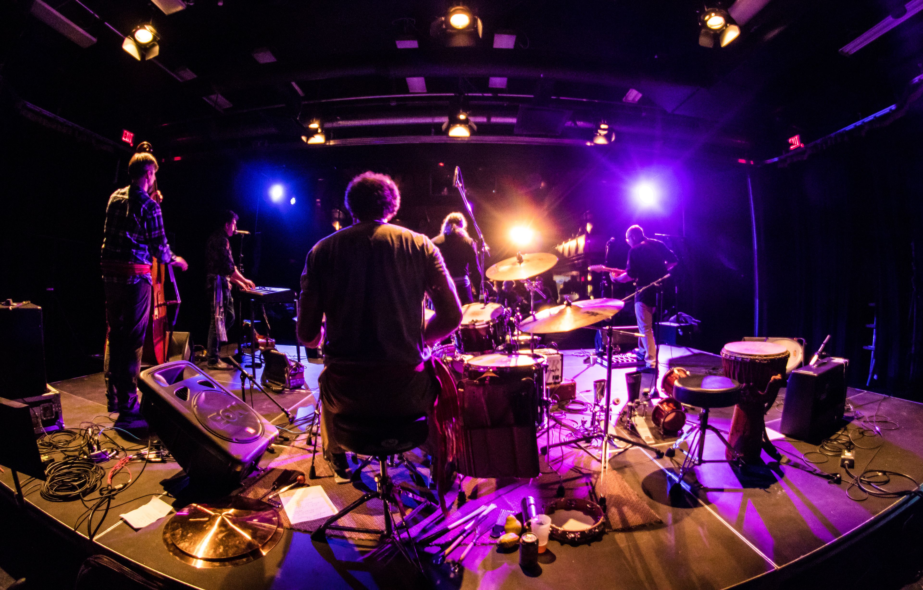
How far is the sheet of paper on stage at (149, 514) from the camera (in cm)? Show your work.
Edges: (128, 523), (166, 503)
Real span: about 25.4 cm
Apparent span = sqrt((166 - 128)^2 + (523 - 503)^2) = 43 px
Focal length: about 370 px
Depth = focal length * real span / apparent span = 370 * 25.4 / 43 = 218.6 cm
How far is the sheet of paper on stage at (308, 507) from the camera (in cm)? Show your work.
Edges: (284, 509), (329, 498)
Real span: about 29.7 cm
Apparent span = sqrt((329 - 284)^2 + (509 - 498)^2) = 46 px
Depth = focal length * real span / apparent span = 370 * 29.7 / 46 = 238.9 cm
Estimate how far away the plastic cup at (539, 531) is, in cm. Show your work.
Edges: (539, 514), (543, 552)
Real span: about 20.1 cm
Apparent span = sqrt((543 - 539)^2 + (552 - 514)^2) = 38 px
Depth = focal length * real span / apparent span = 370 * 20.1 / 38 = 195.7 cm
